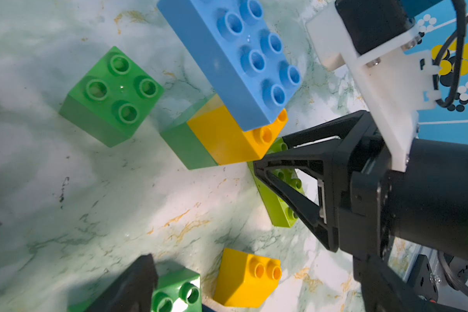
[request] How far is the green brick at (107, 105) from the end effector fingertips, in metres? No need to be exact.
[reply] 0.09 m
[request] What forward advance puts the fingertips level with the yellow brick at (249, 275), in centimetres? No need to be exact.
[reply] 5 cm
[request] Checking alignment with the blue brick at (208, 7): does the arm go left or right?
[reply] left
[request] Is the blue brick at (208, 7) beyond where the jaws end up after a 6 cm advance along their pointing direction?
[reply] no
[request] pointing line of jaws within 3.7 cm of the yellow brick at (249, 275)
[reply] no
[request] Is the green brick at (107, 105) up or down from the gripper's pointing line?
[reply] up
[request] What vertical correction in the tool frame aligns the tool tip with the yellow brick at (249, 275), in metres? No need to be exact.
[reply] down: 0.07 m
